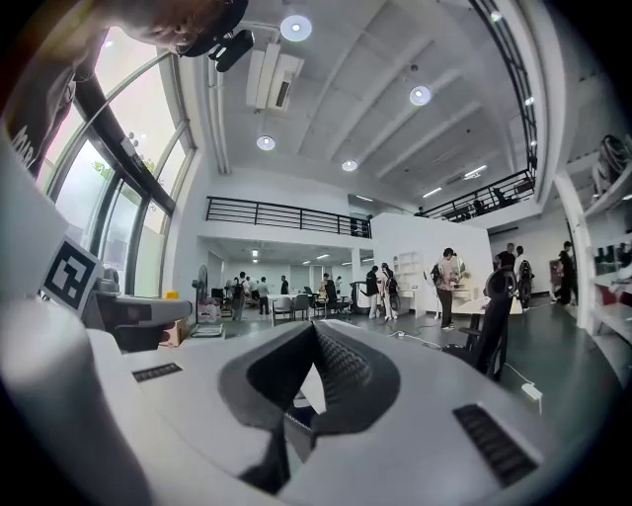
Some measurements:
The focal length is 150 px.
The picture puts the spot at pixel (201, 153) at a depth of two hundred ninety-seven centimetres.
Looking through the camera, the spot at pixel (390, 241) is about four hundred ninety-three centimetres away.
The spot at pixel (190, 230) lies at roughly three hundred twelve centimetres from the camera.
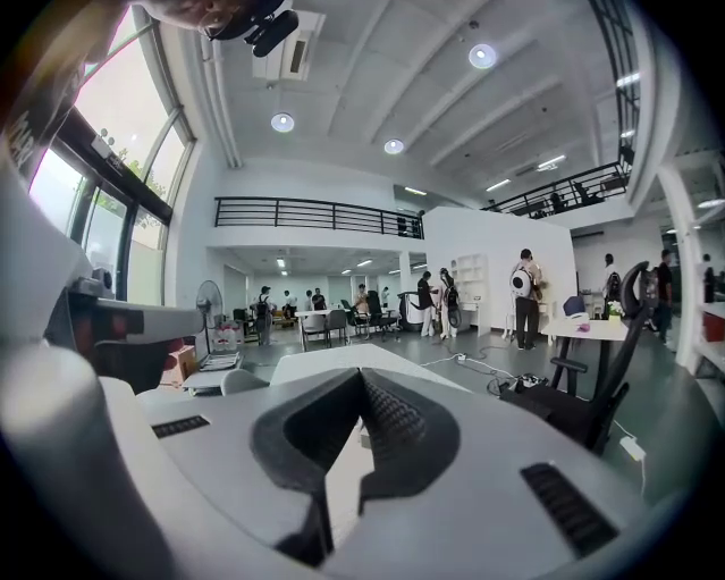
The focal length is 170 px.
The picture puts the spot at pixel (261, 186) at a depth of three hundred seventy-one centimetres.
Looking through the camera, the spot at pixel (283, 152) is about three hundred eighty-two centimetres away.
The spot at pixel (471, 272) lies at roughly three hundred eighty-one centimetres from the camera.
